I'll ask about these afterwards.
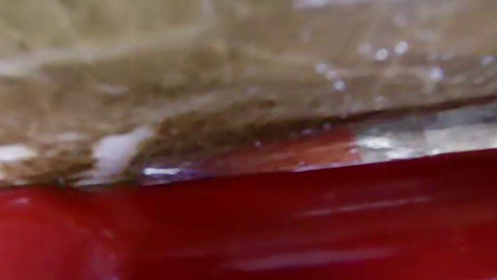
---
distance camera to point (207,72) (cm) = 4.8
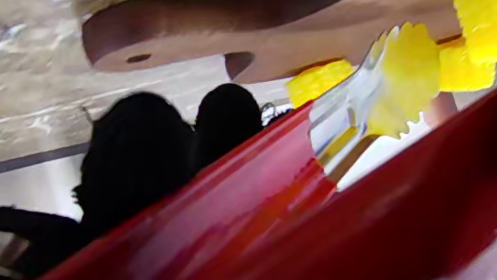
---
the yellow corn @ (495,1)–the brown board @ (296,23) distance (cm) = 8.0
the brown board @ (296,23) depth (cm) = 20.0
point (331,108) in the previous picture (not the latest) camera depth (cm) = 6.5
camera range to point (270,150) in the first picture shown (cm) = 7.7
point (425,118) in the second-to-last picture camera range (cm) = 7.4
